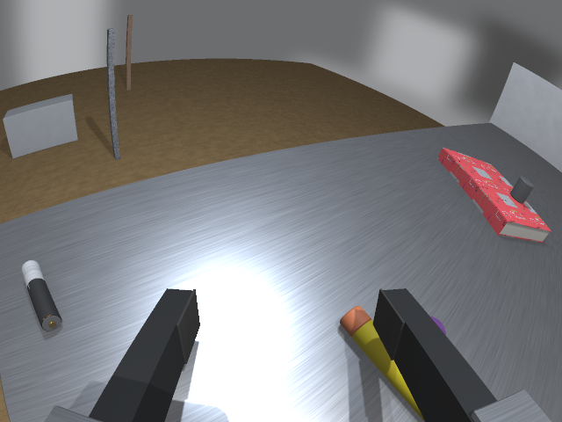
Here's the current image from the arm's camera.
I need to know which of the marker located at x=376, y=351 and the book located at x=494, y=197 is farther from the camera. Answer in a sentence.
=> Between the marker located at x=376, y=351 and the book located at x=494, y=197, the greater distance from the camera belongs to the book.
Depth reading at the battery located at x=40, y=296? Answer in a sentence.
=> Along the camera's viewing axis, the battery located at x=40, y=296 is 11.7 cm out.
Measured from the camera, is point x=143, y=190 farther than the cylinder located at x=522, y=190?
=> no
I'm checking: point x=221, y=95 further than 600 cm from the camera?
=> no
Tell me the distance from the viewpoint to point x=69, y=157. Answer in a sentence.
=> In this image, the depth of point x=69, y=157 is roughly 135.2 cm.
